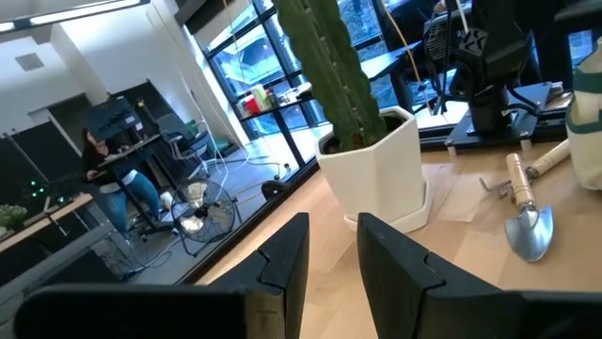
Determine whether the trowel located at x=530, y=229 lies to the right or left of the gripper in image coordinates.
right

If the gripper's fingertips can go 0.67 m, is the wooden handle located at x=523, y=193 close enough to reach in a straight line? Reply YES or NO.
YES.

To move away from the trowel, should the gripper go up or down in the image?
up

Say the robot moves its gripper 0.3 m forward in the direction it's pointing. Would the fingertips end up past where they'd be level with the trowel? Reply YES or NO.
YES.

